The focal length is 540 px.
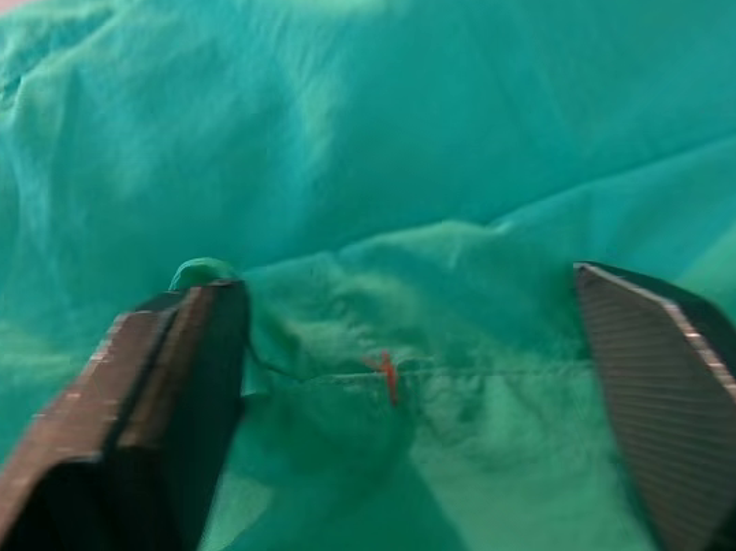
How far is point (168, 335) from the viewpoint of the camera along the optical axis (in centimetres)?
7.1

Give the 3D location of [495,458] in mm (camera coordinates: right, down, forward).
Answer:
(21, 31, 91)

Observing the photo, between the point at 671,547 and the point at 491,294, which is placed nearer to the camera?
the point at 671,547

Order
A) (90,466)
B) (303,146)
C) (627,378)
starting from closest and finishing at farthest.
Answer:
1. (90,466)
2. (627,378)
3. (303,146)

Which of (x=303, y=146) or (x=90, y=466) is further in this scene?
(x=303, y=146)

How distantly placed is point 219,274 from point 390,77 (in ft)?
0.168

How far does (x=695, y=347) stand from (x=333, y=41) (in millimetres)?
82

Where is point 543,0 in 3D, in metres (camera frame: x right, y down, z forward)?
(0.034, -0.052, 0.102)

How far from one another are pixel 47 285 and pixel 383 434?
0.247 ft

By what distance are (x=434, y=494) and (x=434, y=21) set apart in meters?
0.086

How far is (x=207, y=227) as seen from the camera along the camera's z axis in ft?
0.352

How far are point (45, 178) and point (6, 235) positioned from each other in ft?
0.050

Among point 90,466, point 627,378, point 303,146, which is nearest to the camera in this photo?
point 90,466

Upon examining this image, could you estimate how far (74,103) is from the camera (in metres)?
0.118

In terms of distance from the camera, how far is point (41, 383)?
10.0 cm

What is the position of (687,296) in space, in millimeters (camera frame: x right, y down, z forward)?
(46, 3, 78)

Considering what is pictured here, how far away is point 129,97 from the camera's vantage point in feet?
0.376

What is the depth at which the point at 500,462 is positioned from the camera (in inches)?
3.57

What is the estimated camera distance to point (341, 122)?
0.104 meters

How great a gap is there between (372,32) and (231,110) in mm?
32

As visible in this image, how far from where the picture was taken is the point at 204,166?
0.353 feet

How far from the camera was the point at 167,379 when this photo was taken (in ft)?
0.214

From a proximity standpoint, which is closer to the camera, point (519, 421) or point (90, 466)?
point (90, 466)
